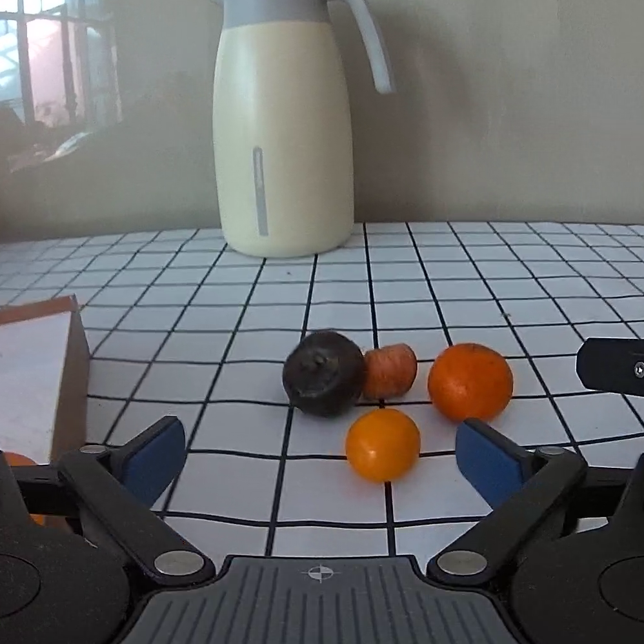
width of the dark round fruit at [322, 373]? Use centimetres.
4.1 cm

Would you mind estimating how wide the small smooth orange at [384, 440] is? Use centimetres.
3.2 cm

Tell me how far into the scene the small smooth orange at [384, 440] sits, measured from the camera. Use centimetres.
19.0 cm

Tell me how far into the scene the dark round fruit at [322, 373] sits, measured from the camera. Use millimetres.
234 mm

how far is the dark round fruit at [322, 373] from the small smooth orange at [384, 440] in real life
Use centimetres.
5.5 cm

